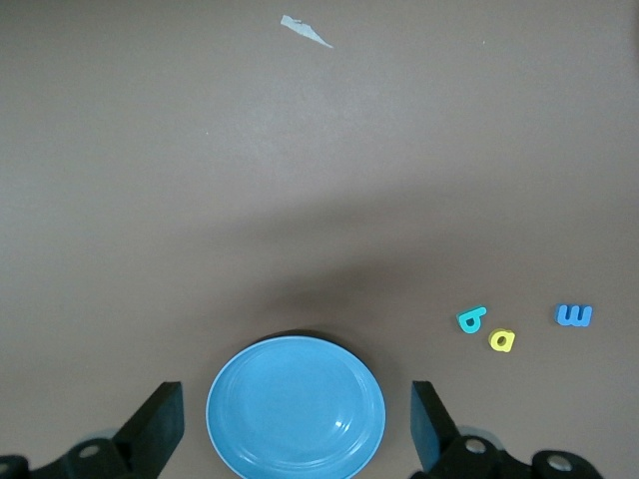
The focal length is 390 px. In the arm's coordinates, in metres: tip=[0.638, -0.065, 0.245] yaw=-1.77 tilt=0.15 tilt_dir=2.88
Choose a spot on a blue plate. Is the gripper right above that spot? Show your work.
Blue plate: pixel (296, 409)
Spot straight below the gripper: (314, 246)
Offset right in the picture ~ -0.027 m
Offset up in the picture ~ -0.190 m
Picture right, in the arm's axes = (cos(yaw), sin(yaw)) = (cos(-1.77), sin(-1.77)) = (-0.198, -0.980)
Picture up, in the arm's axes = (-sin(yaw), cos(yaw)) = (0.980, -0.198)
Move = offset right * picture right + offset up * picture up = -0.027 * (-0.198, -0.980) + (-0.190) * (0.980, -0.198) = (-0.181, 0.064) m
New position = tip + move = (0.638, -0.065) + (-0.181, 0.064) = (0.457, -0.001) m
Distance to move = sqrt((-0.181)**2 + 0.064**2) = 0.192 m
Lined up (within 0.02 m)? 0.192 >= 0.02, so no
